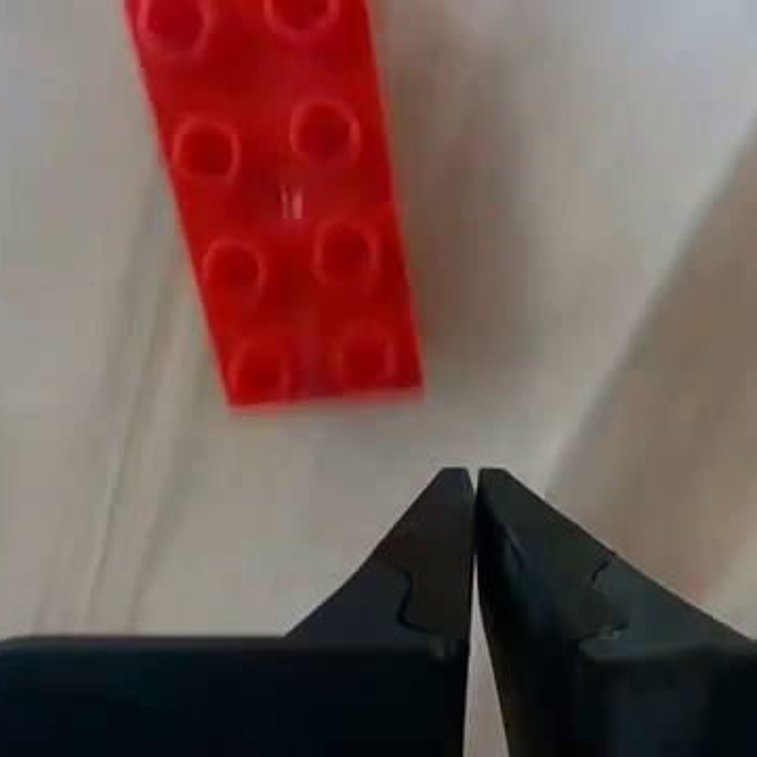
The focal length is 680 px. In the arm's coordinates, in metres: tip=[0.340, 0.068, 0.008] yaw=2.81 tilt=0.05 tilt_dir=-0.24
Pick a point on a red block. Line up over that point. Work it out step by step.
Red block: pixel (257, 64)
Where the gripper would land: (473, 448)
Gap right in the image: about -0.030 m
Gap up in the image: about 0.065 m
Image right, in the arm's axes = (cos(yaw), sin(yaw)) = (cos(2.81), sin(2.81)) = (-0.946, 0.326)
Image up, in the arm's axes = (-sin(yaw), cos(yaw)) = (-0.326, -0.946)
Move = gap right * image right + gap up * image up = -0.030 * (-0.946, 0.326) + 0.065 * (-0.326, -0.946) = (0.007, -0.071) m
New position = tip + move = (0.340, 0.068) + (0.007, -0.071) = (0.347, -0.003) m
Length of the move = sqrt(0.007^2 + (-0.071)^2) = 0.071 m
Lined up already (within 0.02 m)? 0.071 >= 0.02, so no
